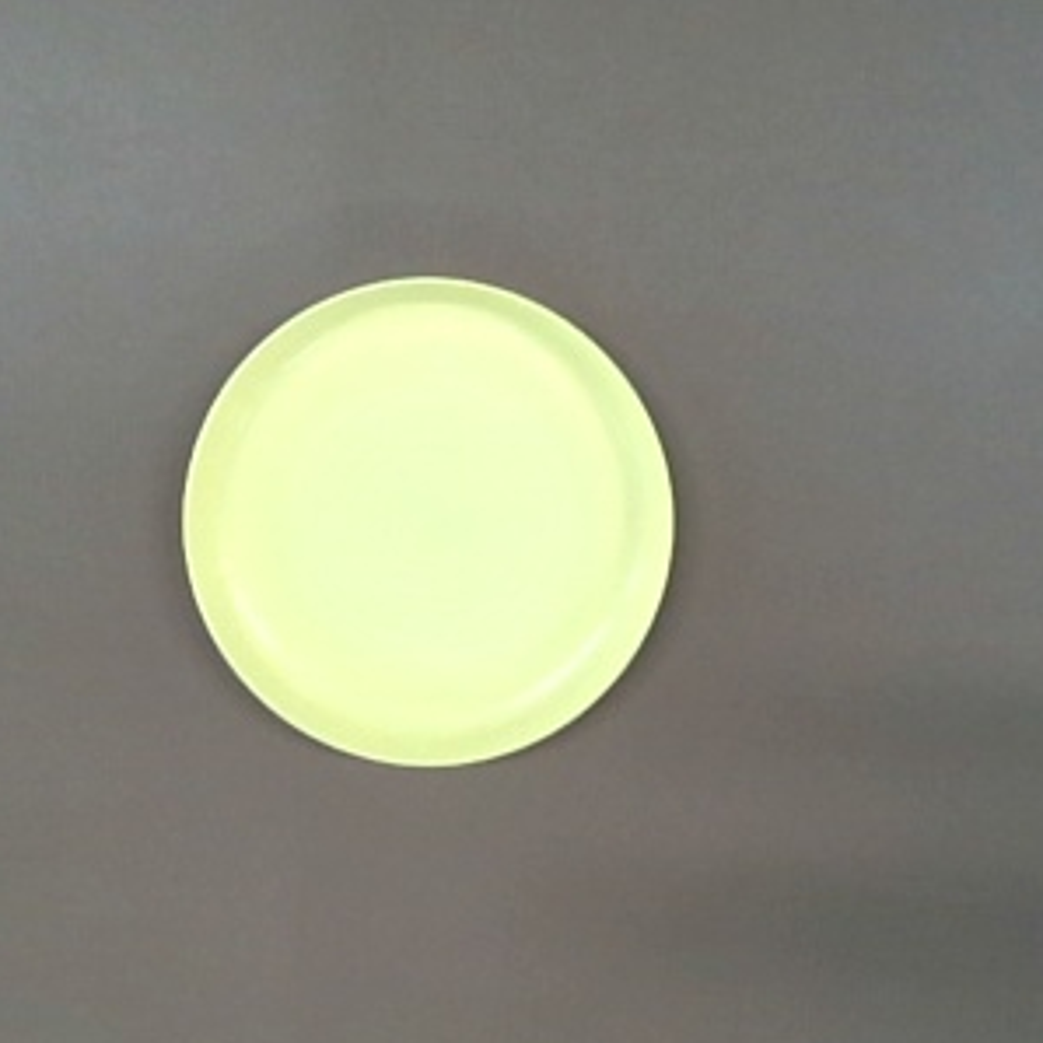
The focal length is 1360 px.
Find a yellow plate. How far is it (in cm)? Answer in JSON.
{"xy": [428, 502], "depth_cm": 52.5}
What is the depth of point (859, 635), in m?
0.530
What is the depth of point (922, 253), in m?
0.499
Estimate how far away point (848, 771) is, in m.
0.542
